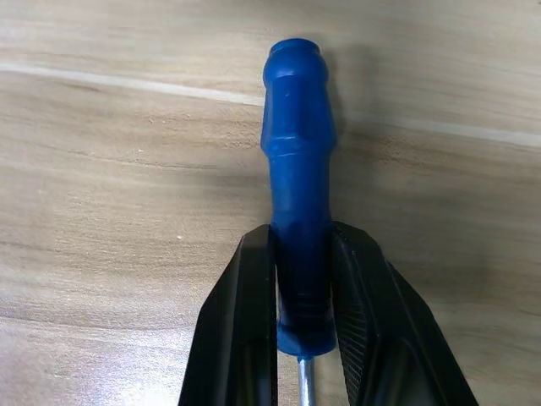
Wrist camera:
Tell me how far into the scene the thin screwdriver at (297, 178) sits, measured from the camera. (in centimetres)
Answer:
about 8.9 cm
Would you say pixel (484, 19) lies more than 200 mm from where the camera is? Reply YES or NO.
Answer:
NO
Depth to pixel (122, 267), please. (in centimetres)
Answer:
about 10.8 cm
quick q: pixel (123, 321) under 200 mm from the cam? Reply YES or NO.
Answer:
YES
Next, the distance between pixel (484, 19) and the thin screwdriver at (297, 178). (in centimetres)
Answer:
about 9.9 cm
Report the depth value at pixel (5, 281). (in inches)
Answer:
about 4.2 in
